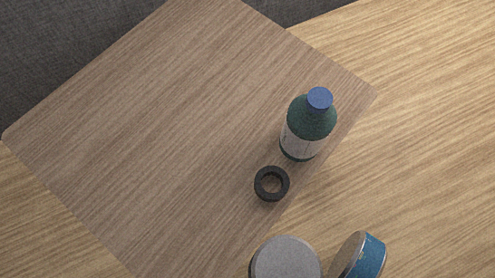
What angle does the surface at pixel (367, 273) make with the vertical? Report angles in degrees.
79
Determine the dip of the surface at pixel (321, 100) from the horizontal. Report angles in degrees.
0
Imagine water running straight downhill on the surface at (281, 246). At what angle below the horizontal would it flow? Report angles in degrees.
0
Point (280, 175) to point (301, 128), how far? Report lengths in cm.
8.8
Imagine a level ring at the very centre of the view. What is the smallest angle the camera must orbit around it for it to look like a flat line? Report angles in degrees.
66
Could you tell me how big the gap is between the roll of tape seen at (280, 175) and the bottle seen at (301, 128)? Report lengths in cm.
2.6
